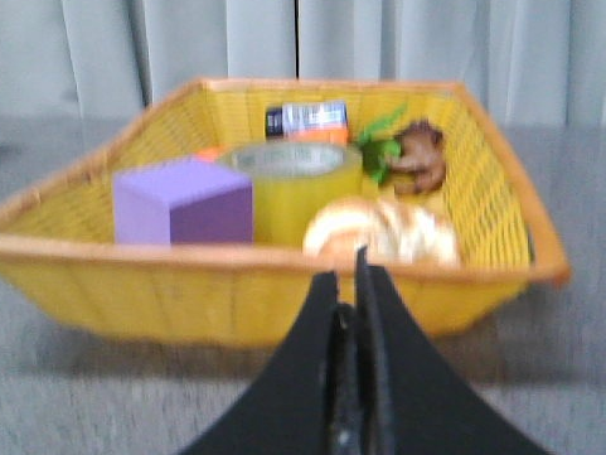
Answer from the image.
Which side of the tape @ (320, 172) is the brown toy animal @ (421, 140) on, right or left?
right
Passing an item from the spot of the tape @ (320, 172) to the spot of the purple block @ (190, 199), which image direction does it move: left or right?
left
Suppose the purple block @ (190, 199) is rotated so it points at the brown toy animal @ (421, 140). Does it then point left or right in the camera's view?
right
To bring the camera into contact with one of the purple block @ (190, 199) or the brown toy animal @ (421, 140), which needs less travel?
the purple block
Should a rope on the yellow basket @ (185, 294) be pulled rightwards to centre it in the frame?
yes
